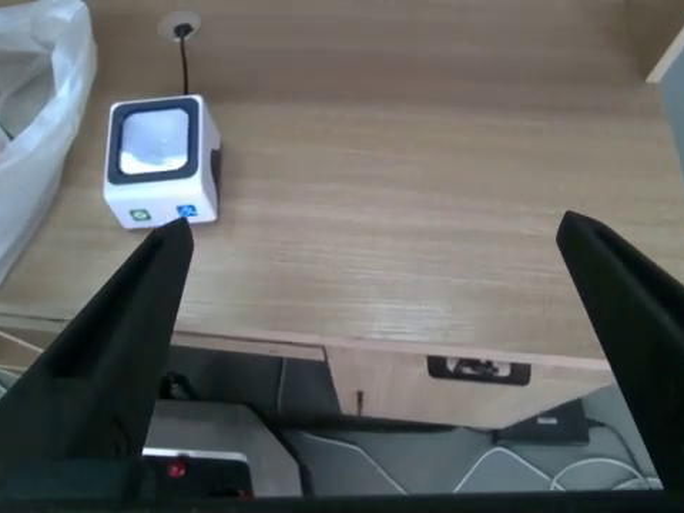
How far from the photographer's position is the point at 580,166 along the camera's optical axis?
45.9 centimetres

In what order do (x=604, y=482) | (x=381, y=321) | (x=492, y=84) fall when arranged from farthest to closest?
(x=604, y=482) > (x=492, y=84) > (x=381, y=321)

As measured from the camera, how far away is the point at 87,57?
509mm

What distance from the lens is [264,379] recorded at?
103.0 centimetres

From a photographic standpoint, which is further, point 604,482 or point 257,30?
point 604,482

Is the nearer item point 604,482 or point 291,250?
point 291,250

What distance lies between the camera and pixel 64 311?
40.1cm

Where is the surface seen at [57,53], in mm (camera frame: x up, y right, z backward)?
(214, -299, -476)

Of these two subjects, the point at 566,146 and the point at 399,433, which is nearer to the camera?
the point at 566,146

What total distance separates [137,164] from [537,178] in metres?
0.378

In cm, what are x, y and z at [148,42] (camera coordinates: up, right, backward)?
(26.5, -23.8, -56.0)

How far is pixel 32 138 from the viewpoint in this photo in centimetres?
43.9

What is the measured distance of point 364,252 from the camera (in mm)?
419

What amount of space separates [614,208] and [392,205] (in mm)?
209

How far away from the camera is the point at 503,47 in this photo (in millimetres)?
539

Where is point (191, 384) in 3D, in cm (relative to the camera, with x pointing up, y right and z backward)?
(-28.4, -33.6, -102.9)

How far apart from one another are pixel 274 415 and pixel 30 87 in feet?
2.456

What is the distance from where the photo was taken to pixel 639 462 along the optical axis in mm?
997

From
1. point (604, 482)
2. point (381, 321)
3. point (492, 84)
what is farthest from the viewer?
point (604, 482)

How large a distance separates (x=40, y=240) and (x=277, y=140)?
24.8 cm

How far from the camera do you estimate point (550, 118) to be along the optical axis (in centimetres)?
48.8

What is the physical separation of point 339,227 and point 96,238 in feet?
0.758

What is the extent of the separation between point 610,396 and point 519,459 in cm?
25.4
